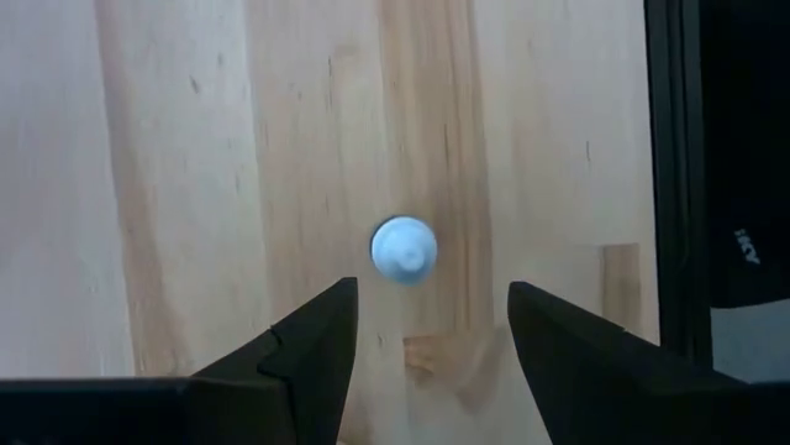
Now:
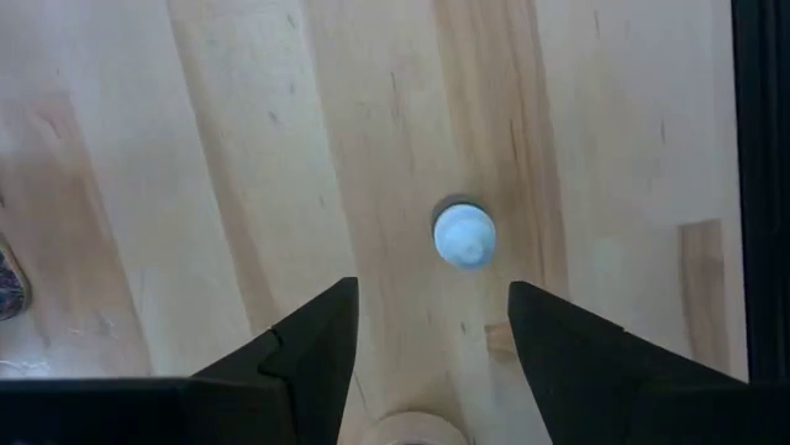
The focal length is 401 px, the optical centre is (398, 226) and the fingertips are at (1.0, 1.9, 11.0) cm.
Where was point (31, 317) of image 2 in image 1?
out of view
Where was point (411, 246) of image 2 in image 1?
[333, 247]
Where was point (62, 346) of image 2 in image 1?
out of view
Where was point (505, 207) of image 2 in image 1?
[436, 215]
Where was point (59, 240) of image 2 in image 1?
out of view
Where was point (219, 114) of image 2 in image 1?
[132, 72]
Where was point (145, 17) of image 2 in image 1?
out of view
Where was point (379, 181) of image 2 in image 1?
[305, 171]
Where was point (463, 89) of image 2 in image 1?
[401, 86]
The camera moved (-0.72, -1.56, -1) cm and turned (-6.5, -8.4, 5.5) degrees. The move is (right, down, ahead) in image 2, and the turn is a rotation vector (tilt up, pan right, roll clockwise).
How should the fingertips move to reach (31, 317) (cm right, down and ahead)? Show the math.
Same point in image 1: out of view, so can't triangulate
Depth ≈ 15.9 cm
Right of the camera ≈ -14.8 cm
Down from the camera ≈ 3.7 cm
From the fingertips = (right, down, depth) - fingertips = (-14.8, 3.7, 15.9) - (1.0, 1.9, 11.0) = (-15.8, 1.8, 4.9) cm
Between the fingers? no
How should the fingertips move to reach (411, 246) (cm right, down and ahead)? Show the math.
Same point in image 1: (333, 247)
Lens distortion: small
Corrected for the turn = (333, 247) rotated by (6.5, 8.4, -5.5) degrees = (392, 205)
Shift in y = 205 - 246 = -41 px
Pixels from centre = 205 - 226 = -21 px
Depth = (focal length · move down - pixels from centre · move ahead) / shift = (401 · (-1.56) - (-21) · (-1)) / (-41) = (-625.56 - 21) / (-41) = -646.56 / (-41) = 15.8 cm
Right of the camera = (x - centre x) · depth / focal length = (411 - 398) · 15.8 / 401 = 0.5 cm
Down from the camera = (y - centre y) · depth / focal length = (246 - 226) · 15.8 / 401 = 0.8 cm
From the fingertips = (right, down, depth) - fingertips = (0.5, 0.8, 15.8) - (1.0, 1.9, 11.0) = (-0.5, -1.1, 4.8) cm
Between the fingers? no
